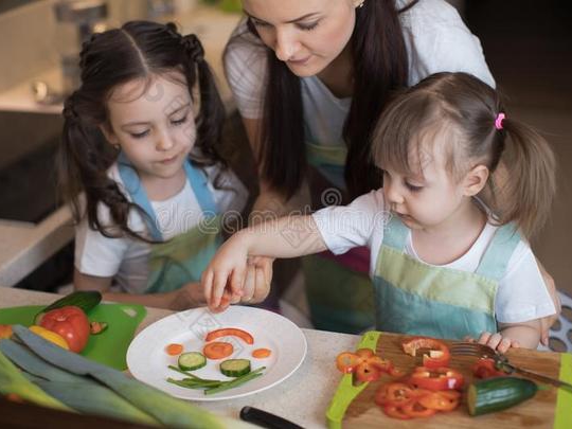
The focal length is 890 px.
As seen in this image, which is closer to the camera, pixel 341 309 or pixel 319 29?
pixel 319 29

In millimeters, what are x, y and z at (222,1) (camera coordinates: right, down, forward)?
(-197, -665, 2787)

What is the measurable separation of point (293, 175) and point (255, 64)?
21 centimetres

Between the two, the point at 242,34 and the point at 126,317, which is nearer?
the point at 126,317

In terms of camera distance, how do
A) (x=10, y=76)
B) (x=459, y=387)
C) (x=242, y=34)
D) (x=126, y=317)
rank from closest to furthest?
(x=459, y=387) → (x=126, y=317) → (x=242, y=34) → (x=10, y=76)

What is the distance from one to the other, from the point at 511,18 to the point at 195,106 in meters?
1.60

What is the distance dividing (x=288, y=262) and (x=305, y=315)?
22 cm

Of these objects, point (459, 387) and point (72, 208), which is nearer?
point (459, 387)

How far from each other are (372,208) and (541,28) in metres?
1.79

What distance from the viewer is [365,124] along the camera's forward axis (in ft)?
4.86

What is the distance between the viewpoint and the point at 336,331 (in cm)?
177

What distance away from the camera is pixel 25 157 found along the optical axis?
1928mm

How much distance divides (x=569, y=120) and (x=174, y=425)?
1.73m

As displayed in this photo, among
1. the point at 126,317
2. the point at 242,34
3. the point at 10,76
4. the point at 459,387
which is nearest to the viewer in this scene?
the point at 459,387

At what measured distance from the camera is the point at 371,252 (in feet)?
4.67

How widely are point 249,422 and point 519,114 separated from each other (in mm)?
1372

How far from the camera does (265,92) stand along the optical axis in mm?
1599

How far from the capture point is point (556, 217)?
7.52ft

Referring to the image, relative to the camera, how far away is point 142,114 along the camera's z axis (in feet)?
4.88

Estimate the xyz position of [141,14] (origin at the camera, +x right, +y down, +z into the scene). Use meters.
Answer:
(-0.44, -0.60, 2.68)

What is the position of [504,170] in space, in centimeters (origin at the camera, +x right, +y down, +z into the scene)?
(32, -7, 132)

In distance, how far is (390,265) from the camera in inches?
55.0

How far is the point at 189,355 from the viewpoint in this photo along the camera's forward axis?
118cm
